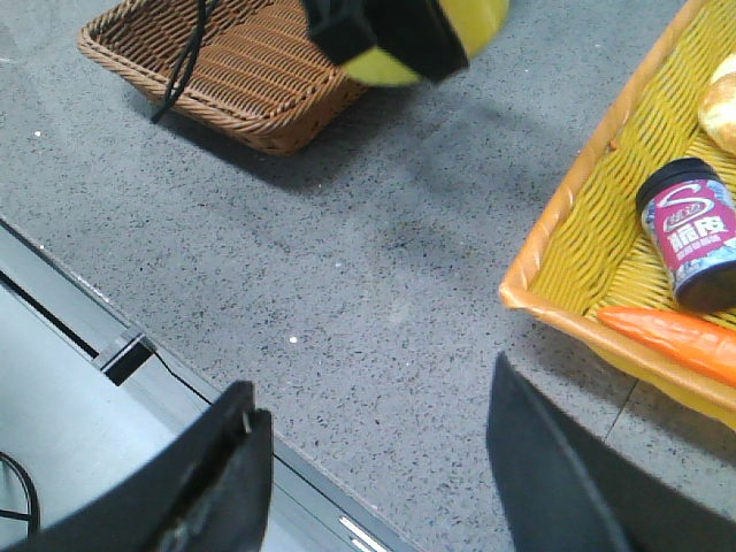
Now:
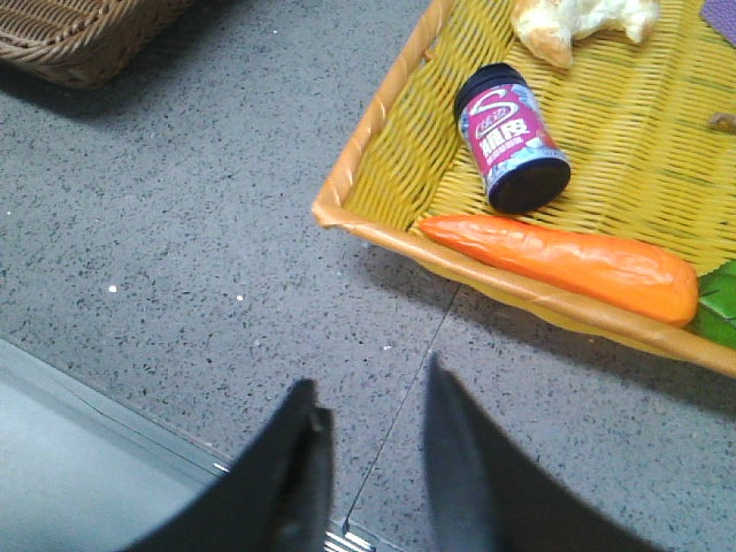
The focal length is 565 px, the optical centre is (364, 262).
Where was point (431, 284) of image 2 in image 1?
[605, 376]
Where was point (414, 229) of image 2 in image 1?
[590, 316]
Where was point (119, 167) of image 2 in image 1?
[304, 228]
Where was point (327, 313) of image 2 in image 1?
hidden
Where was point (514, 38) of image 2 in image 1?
[698, 130]
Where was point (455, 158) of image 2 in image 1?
[634, 247]
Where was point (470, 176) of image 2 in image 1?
[650, 267]
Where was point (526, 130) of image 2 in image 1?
[723, 228]
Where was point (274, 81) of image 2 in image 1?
[447, 158]
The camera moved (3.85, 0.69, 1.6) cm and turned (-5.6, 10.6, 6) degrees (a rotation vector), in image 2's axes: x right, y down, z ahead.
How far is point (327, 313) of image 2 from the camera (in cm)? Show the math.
Match in image 1: hidden, so can't triangulate
Depth ≈ 31.7 cm
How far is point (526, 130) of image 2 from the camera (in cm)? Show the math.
Match in image 1: (723, 228)
Lens distortion: small
With the camera's turn undone = (723, 228) rotated by (5.6, -10.6, -6) degrees = (586, 148)
Shift in x = 586 - 526 = 60 px
Pixels from centre = 586 - 364 = 222 px
Depth = (focal length × move right - pixels from centre × move ahead) / shift = (565 × 3.85 - 222 × 1.6) / 60 = (2175.25 - 355.2) / 60 = 1820.05 / 60 = 30.3 cm
